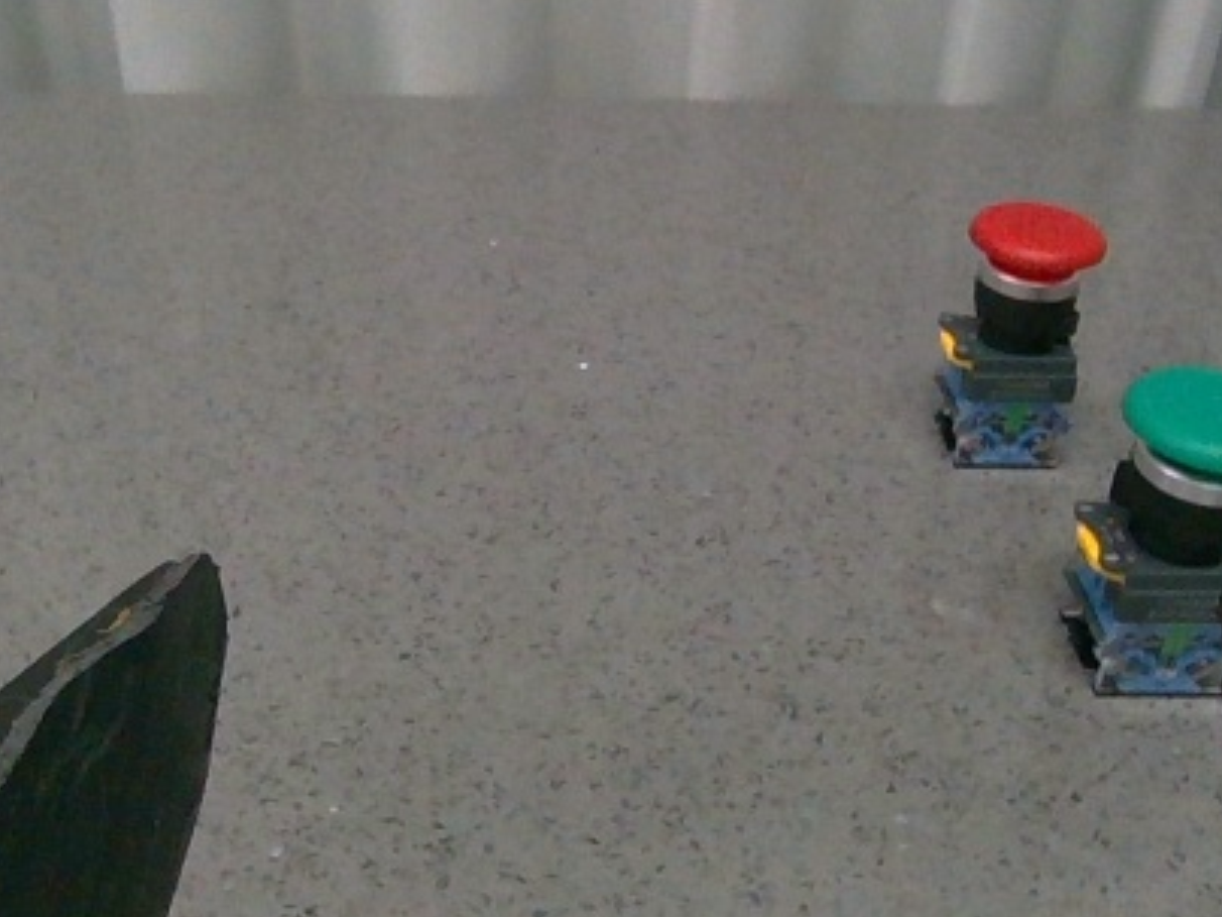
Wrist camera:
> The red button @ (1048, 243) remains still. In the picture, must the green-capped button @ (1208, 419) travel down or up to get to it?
Up.
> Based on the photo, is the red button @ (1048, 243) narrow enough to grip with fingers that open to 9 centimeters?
Yes.
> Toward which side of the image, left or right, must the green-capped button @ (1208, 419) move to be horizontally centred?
Left.
